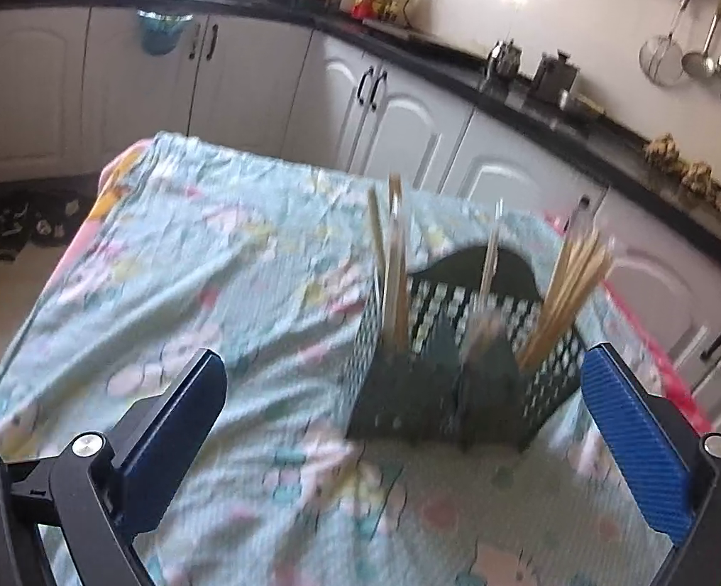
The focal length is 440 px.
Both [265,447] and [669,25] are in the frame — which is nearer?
[265,447]

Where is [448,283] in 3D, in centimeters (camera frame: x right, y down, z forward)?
(6.8, -0.7, 33.7)

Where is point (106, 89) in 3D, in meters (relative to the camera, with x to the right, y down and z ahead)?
(-0.837, -0.615, 1.123)

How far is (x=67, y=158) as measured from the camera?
3.917ft

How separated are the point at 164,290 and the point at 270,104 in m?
1.331

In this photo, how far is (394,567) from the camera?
26.2 cm

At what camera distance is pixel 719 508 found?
47 mm

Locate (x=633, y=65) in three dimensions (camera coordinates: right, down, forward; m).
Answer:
(0.844, -0.685, 1.029)

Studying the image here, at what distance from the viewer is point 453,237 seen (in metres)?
0.638

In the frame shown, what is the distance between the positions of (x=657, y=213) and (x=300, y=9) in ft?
4.747

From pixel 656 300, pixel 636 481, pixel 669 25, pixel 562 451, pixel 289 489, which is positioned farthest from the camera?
pixel 669 25

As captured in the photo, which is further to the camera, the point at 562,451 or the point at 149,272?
the point at 149,272

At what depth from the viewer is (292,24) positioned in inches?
52.59

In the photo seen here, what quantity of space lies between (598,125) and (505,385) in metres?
1.185

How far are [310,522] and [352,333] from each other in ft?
0.650

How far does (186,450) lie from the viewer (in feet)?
0.290

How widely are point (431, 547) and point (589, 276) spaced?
24.5 cm

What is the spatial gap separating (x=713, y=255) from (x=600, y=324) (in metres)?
0.287

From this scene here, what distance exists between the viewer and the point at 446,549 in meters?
0.279

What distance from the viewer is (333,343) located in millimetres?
414

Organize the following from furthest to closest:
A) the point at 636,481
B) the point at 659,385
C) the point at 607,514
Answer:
the point at 659,385, the point at 607,514, the point at 636,481

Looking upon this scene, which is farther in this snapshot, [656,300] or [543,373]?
[656,300]

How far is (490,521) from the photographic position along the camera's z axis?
11.99 inches
